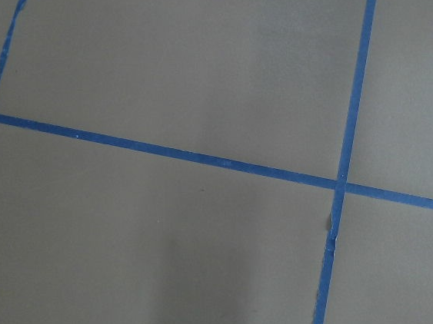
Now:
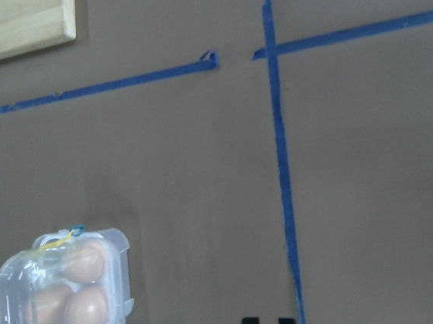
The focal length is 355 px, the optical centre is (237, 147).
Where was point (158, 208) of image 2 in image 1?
out of view
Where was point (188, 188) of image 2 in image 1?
out of view
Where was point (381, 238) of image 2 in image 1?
[1, 287]
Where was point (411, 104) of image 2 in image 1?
[59, 194]
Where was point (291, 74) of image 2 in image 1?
out of view
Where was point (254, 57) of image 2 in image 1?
out of view
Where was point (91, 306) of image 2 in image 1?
out of view
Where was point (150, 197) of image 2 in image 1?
out of view
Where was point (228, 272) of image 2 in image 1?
out of view
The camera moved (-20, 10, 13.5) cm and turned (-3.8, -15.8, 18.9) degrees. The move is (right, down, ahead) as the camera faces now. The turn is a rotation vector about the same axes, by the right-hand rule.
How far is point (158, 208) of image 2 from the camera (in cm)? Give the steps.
In image 1: out of view, so can't triangulate
Depth by eye: about 36.7 cm
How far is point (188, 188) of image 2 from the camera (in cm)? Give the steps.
In image 1: out of view, so can't triangulate
Depth by eye: about 35.6 cm
